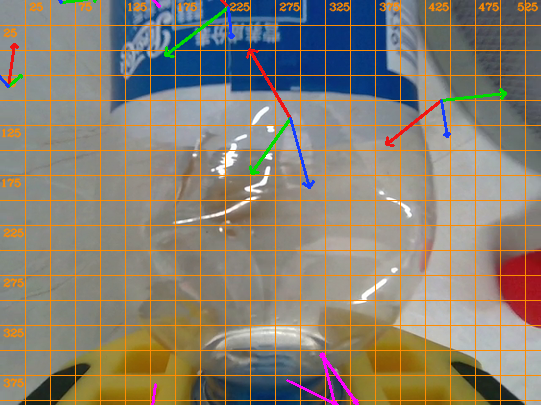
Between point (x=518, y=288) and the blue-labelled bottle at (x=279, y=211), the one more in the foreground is the blue-labelled bottle at (x=279, y=211).
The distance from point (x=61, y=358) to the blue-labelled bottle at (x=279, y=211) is 8.9 cm.
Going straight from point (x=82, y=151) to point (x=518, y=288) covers 17.5 cm.
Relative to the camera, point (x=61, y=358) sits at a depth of 10.0 cm.
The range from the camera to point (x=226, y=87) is 6.1 cm.
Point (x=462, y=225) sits 14.5 cm from the camera.
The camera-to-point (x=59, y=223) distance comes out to 10.3 cm.
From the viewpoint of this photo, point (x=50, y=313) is 10.0 cm away.
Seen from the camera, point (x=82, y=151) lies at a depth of 10.7 cm.
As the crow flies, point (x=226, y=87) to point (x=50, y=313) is 9.0 cm.
